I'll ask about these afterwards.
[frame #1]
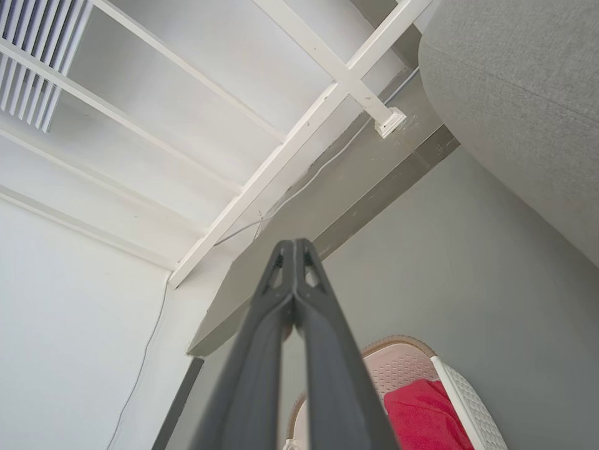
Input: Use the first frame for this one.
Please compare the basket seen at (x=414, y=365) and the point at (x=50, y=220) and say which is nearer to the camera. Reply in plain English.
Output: The basket seen at (x=414, y=365) is nearer the lens.
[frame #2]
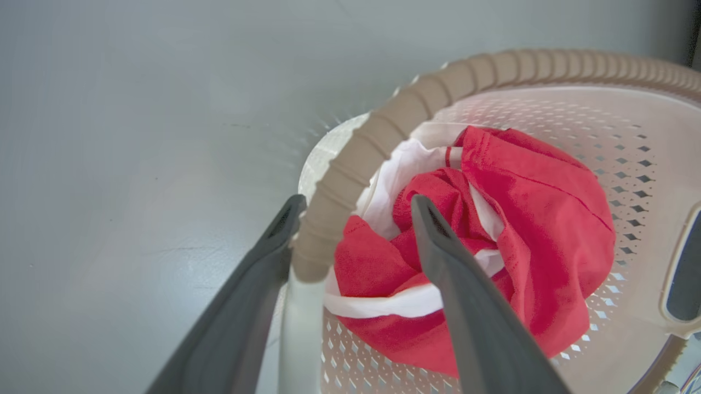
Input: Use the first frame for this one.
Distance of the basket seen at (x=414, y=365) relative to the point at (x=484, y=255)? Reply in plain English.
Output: approx 22.6 cm
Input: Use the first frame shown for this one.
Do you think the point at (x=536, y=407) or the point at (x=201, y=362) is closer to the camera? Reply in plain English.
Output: The point at (x=536, y=407) is nearer.
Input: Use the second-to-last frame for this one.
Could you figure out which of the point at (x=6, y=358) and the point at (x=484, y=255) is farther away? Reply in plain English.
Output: The point at (x=6, y=358) is the more distant one.
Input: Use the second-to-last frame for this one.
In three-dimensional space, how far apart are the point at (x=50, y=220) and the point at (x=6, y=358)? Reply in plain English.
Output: That's roughly 41.4 cm.
